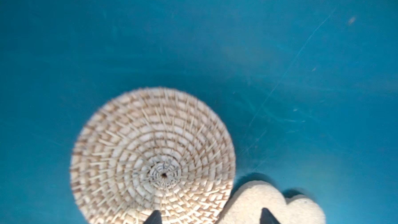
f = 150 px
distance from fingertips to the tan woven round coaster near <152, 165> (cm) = 4.7
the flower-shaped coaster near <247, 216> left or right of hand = right
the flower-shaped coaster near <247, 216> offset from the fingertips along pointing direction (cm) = 1.6
